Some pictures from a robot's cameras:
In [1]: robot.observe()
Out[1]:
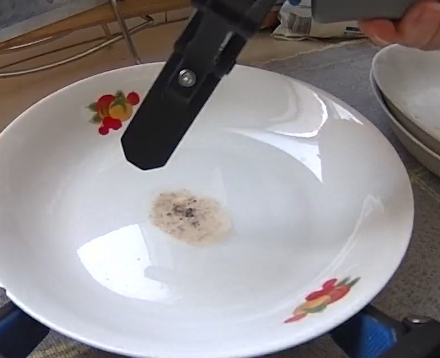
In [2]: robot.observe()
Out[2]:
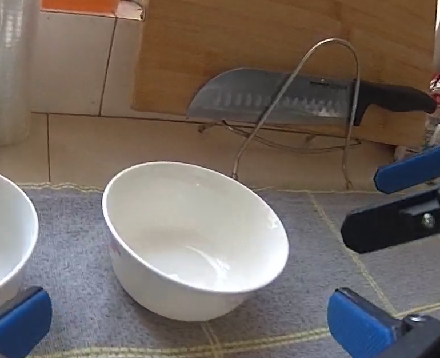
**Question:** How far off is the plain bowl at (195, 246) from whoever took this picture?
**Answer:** about 28.6 centimetres

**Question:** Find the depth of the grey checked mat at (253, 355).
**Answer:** about 23.5 centimetres

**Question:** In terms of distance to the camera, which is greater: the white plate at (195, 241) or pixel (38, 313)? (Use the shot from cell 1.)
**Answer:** the white plate at (195, 241)

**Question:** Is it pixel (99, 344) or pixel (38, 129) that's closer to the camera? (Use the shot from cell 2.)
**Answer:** pixel (99, 344)

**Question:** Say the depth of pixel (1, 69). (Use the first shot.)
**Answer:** about 33.0 centimetres

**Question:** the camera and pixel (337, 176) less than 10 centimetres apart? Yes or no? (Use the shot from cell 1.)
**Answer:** no

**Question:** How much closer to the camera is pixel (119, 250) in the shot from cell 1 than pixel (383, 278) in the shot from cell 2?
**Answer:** 17.3 centimetres

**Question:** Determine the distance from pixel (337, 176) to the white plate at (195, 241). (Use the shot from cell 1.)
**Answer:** about 6.8 centimetres

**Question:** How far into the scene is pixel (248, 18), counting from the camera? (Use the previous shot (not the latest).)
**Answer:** about 10.3 centimetres

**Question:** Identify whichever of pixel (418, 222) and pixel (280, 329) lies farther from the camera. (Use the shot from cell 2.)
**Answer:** pixel (280, 329)

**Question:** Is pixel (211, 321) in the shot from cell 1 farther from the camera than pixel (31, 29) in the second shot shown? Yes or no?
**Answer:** no

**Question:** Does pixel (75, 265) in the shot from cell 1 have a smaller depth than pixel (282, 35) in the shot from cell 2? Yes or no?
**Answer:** yes

